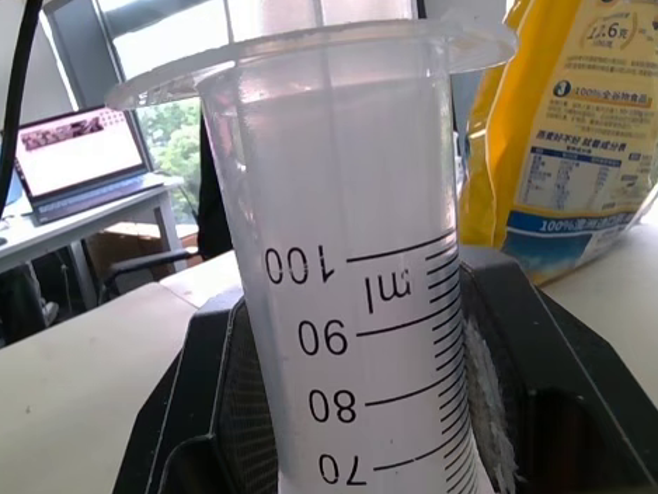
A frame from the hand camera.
distance from the spot at (439, 320) to the yellow bag at (587, 89):
11.9 inches.
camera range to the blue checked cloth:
Can't see any blue checked cloth.
the spot at (159, 389) to the spot at (526, 108) straight line:
12.7 inches.
the spot at (292, 59) camera distance:
2.7 inches.
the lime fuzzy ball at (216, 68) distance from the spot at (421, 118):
Not in frame.
depth reading for the syringe barrel at (348, 285):
2.8 inches.
